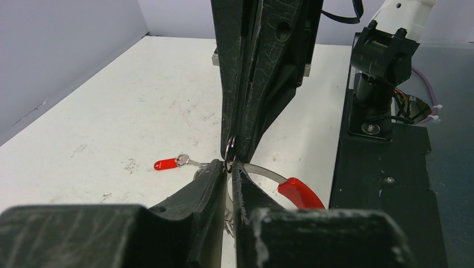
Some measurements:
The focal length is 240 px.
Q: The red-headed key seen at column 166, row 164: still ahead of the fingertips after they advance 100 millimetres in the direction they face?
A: Yes
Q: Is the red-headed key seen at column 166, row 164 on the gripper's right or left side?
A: left
